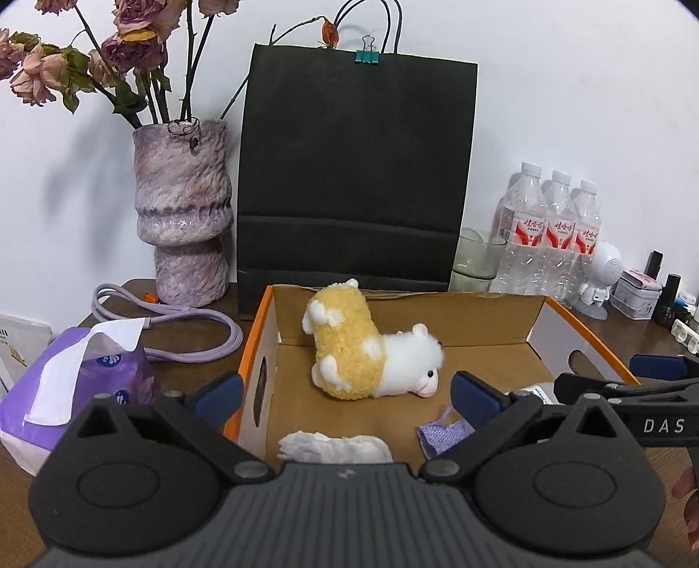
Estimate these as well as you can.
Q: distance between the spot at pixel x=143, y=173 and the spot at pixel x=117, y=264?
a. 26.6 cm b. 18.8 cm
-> a. 26.6 cm
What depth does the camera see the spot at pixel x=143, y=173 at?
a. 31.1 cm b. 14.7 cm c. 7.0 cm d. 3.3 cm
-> a. 31.1 cm
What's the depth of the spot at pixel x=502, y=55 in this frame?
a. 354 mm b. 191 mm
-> a. 354 mm
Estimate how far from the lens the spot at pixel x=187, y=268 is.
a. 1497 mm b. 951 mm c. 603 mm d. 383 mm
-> d. 383 mm
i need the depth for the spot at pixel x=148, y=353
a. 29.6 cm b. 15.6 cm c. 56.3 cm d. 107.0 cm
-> a. 29.6 cm
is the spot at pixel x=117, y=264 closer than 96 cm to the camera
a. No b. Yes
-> b. Yes
